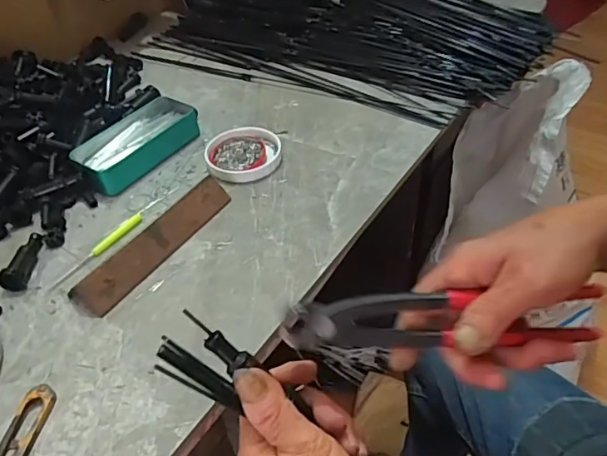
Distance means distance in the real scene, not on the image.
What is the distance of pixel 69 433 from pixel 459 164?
2.623 feet

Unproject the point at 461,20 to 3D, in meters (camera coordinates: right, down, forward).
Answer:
(0.229, -0.301, 0.739)

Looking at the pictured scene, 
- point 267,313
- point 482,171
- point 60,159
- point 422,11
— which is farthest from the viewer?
point 482,171

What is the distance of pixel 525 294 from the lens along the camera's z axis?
288 mm

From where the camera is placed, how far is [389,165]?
591 mm

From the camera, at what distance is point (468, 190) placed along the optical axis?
102.3 centimetres

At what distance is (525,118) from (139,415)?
834mm

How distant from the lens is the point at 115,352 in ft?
1.43

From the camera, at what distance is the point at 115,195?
0.58 m

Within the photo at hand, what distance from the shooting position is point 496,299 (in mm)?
295

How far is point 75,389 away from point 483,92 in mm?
585

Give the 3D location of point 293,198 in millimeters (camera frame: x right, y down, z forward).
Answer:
(-11, -32, 560)

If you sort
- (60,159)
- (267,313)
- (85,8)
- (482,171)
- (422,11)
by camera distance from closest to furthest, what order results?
(267,313) → (60,159) → (422,11) → (85,8) → (482,171)

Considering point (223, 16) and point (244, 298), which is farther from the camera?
point (223, 16)

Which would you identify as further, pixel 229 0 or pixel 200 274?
pixel 229 0

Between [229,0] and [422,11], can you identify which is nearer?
[422,11]

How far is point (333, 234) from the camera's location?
0.52 meters

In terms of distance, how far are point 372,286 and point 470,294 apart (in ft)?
2.26

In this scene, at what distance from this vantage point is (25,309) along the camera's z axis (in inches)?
18.81

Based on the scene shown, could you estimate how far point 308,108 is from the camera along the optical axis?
693 mm

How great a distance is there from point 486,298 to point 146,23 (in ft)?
2.71

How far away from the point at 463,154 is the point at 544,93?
166mm

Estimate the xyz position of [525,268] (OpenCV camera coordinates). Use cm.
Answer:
(12.7, 2.3, 29.1)
